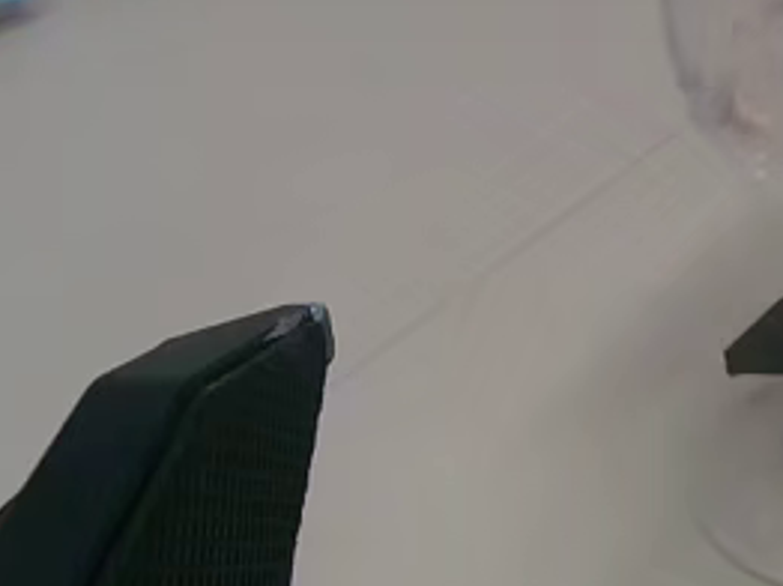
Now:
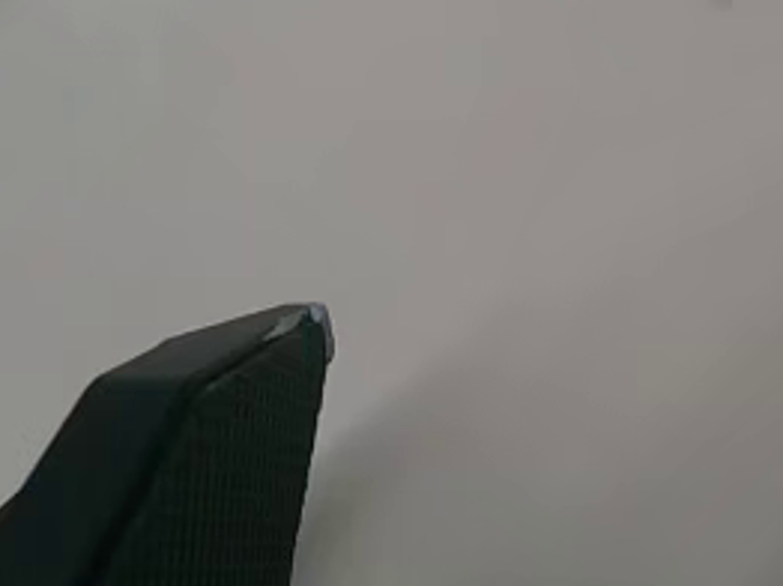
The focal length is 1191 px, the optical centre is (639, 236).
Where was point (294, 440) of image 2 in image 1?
on the gripper
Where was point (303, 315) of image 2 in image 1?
on the gripper
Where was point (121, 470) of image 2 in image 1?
on the gripper
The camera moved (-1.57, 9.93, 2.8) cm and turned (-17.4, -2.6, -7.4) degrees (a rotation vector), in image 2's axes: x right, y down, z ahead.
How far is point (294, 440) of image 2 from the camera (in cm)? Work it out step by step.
Match in image 1: it moves with the camera, so can't triangulate
Estimated depth ≈ 9.3 cm
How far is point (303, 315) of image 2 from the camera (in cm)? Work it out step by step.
Match in image 1: it moves with the camera, so can't triangulate
Estimated depth ≈ 9.9 cm
